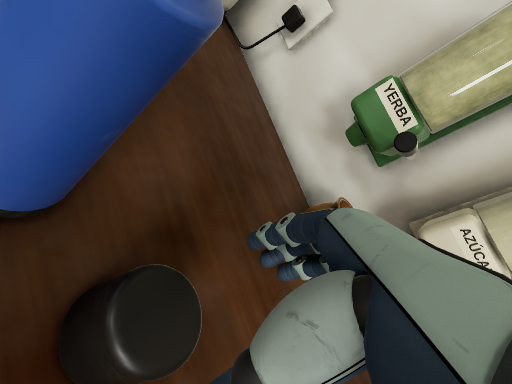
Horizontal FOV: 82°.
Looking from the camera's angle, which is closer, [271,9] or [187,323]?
[187,323]

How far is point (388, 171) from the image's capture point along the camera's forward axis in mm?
489

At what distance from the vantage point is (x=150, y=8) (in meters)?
0.098

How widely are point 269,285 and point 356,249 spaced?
12.01 inches

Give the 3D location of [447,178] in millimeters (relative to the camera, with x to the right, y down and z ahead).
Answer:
(286, -20, 441)

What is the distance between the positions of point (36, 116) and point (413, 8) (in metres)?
0.536

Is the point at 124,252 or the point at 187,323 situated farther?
the point at 124,252

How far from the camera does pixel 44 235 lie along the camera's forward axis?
0.705 ft

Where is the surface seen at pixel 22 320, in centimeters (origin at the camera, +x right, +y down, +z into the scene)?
(-14.7, 8.1, 18.6)

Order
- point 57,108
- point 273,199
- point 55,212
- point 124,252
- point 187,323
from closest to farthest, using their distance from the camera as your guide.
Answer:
point 57,108 < point 187,323 < point 55,212 < point 124,252 < point 273,199

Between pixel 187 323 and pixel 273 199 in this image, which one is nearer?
pixel 187 323

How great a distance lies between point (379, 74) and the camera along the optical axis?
0.491 m

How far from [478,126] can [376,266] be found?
0.457 metres

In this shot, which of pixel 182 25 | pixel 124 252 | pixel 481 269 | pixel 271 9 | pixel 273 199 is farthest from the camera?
pixel 271 9

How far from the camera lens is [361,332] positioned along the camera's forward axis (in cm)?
7.1

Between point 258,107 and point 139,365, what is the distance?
49.5cm

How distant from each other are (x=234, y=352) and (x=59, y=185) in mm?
221

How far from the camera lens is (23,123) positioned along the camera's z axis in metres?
0.134

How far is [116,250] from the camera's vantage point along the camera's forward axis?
9.81 inches

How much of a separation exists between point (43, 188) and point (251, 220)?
26.1 cm

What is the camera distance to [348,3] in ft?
1.693

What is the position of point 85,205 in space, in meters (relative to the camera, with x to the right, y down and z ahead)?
(-0.142, 0.011, 0.246)

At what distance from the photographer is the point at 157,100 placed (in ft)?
1.208
